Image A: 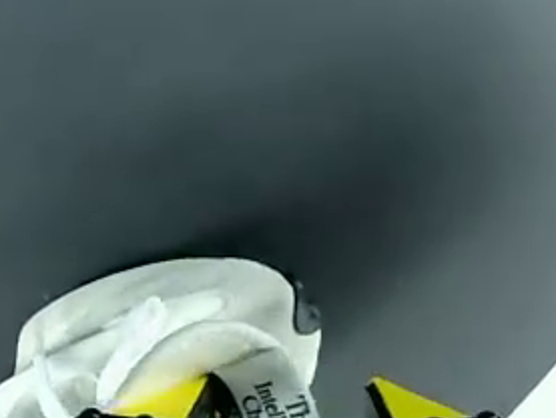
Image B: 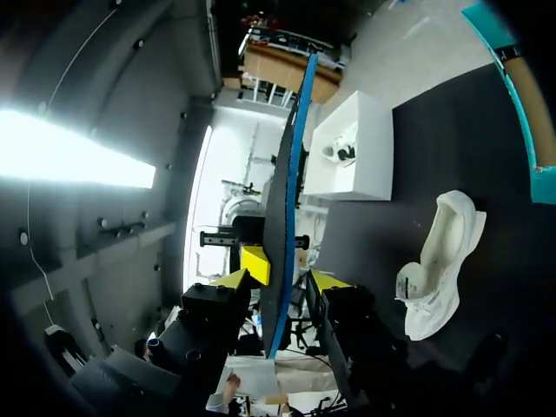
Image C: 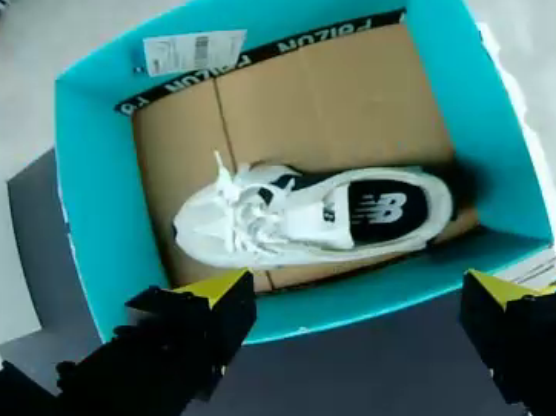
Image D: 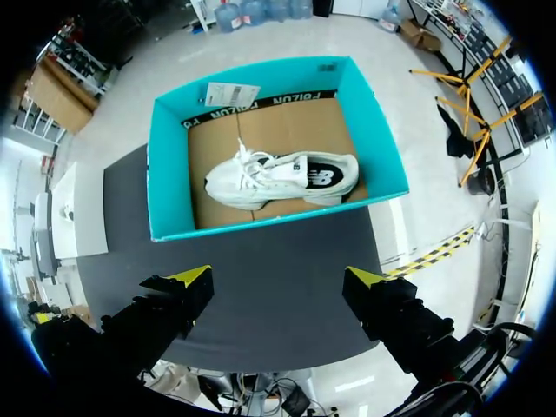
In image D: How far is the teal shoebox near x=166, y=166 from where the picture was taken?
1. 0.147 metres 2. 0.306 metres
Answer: 2
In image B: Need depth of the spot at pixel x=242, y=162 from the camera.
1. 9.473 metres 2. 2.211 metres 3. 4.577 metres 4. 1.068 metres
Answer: 3
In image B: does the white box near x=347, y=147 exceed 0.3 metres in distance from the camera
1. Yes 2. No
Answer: 1
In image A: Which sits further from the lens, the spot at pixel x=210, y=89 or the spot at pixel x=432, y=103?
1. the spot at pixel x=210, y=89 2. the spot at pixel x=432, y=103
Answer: 2
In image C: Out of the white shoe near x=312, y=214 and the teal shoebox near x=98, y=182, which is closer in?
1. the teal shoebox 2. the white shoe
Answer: 2
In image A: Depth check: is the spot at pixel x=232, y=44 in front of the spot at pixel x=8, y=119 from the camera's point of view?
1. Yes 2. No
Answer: 2
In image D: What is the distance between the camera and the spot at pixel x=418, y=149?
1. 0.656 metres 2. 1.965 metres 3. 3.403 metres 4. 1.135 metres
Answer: 4
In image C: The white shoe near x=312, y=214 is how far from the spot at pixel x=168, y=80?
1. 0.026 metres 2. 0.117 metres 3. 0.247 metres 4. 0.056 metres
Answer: 3
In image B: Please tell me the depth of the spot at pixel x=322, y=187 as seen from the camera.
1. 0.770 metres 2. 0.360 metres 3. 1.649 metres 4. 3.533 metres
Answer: 1
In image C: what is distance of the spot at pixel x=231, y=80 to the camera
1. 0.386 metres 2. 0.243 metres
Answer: 1
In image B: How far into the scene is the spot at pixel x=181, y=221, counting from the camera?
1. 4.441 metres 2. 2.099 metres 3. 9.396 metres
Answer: 1
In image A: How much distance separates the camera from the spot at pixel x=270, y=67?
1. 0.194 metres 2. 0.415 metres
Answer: 1
